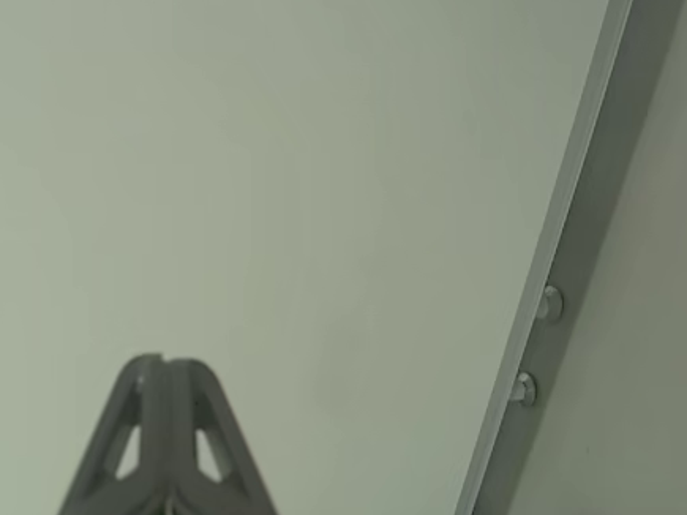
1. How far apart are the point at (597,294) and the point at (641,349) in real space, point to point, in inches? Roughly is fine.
3
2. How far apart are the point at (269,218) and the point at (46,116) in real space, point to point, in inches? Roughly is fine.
8
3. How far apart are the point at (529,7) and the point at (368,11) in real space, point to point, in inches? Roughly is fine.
5
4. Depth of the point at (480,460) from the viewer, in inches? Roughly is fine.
35
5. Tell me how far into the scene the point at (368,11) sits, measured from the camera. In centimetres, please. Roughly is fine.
63
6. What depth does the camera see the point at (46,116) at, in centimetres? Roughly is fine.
58
